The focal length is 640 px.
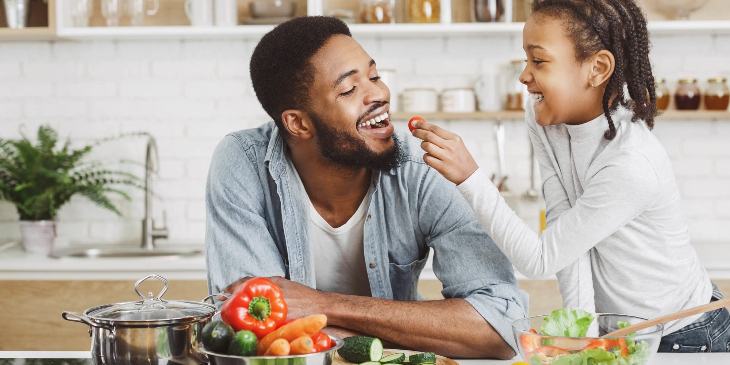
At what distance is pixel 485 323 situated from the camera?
56.0 inches

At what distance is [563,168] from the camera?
1.57 metres

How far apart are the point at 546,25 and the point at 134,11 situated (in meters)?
2.17

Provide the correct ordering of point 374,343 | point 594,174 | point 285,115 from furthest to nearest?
point 285,115, point 594,174, point 374,343

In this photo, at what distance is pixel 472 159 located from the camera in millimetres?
1409

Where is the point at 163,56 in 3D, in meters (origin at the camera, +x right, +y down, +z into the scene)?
(-1.01, -0.63, 3.21)

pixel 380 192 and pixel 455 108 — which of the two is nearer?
pixel 380 192

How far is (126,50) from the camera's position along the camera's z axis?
3.21 m

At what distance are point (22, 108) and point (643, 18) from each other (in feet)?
9.73

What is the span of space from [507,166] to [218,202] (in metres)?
1.92

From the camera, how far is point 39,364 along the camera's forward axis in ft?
4.03

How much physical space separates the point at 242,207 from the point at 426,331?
556mm

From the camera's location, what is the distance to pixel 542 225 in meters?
2.88

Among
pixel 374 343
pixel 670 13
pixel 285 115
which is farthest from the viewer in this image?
pixel 670 13

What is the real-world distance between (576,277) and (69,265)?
80.1 inches

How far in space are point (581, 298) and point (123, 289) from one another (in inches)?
73.8

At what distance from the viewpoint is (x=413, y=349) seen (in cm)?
143

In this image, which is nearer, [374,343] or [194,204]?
[374,343]

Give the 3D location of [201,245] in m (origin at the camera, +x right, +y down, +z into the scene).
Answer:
(-0.81, 0.31, 3.16)

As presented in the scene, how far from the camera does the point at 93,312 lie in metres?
1.04

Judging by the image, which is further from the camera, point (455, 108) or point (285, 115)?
point (455, 108)

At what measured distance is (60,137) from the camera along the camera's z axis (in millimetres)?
3260

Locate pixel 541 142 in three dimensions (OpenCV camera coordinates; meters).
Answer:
(0.45, -0.10, 1.64)
